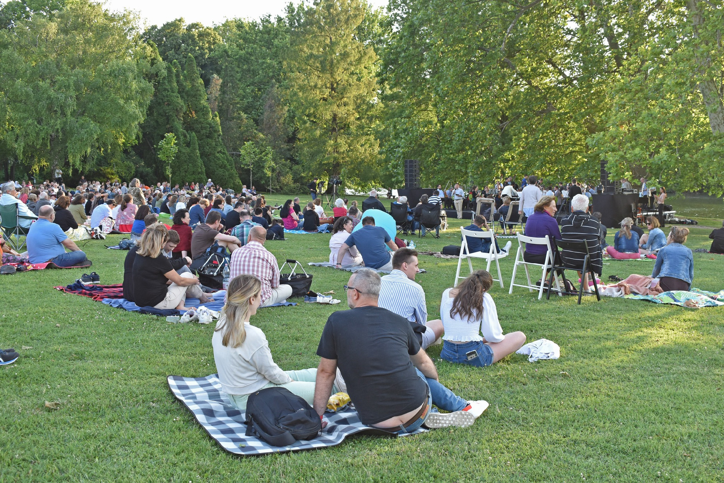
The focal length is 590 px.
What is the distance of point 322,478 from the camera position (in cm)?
330

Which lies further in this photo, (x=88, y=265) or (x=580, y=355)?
(x=88, y=265)

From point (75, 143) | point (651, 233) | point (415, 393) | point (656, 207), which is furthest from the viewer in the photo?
point (75, 143)

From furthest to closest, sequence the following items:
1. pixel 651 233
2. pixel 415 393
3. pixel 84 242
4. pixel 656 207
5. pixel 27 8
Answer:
pixel 27 8 → pixel 656 207 → pixel 84 242 → pixel 651 233 → pixel 415 393

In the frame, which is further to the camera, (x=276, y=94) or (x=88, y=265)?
(x=276, y=94)

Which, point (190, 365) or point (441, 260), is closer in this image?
point (190, 365)

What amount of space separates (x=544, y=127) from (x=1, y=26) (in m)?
40.8

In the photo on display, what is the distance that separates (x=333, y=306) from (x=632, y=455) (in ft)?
15.7

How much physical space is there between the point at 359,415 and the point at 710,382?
3113 millimetres

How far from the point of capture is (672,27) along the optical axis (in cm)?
1803

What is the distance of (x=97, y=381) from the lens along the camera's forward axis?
4.77 m

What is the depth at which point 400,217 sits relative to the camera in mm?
17031

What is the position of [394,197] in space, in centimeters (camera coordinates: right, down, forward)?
(236, -321, 4291)

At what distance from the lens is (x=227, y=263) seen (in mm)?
9172

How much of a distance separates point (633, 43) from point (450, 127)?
694 centimetres

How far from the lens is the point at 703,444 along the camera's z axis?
3750mm

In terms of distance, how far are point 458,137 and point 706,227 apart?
10073 mm

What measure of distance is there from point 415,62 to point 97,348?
21.2 meters

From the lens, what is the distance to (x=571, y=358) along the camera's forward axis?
222 inches

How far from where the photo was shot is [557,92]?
21.8 meters

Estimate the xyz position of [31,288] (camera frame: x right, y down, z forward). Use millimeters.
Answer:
(-4739, 677, 8438)

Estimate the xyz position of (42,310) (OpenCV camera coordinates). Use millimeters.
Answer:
(-3868, 831, 7137)

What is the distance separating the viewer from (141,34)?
42.0 m
